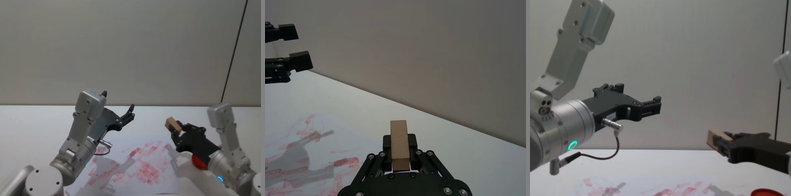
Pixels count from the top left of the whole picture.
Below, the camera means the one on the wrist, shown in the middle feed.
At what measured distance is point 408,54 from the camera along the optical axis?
0.401 metres

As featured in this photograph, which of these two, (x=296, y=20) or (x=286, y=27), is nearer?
(x=286, y=27)

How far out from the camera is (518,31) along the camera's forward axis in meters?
0.290

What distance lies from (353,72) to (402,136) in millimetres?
394

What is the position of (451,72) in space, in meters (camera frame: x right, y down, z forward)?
(0.127, -0.060, 0.368)

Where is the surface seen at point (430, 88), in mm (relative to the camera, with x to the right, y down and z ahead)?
(88, -24, 405)

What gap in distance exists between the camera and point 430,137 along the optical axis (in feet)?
1.134

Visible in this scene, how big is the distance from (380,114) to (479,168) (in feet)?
0.785

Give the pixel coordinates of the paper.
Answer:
(302, 151)

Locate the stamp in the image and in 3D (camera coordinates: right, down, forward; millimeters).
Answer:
[399,142], at (3, 43, 153)

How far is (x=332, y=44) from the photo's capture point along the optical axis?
1.668 feet

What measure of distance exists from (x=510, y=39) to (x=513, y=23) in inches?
1.07

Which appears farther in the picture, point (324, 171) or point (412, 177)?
point (324, 171)

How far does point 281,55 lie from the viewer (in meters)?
0.674

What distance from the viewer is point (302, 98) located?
0.446 meters

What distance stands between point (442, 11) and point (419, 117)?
24.5cm

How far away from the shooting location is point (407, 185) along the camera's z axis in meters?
0.101

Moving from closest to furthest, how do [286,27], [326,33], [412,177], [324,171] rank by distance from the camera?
[412,177] < [286,27] < [324,171] < [326,33]

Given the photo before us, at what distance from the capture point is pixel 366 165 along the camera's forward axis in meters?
0.131
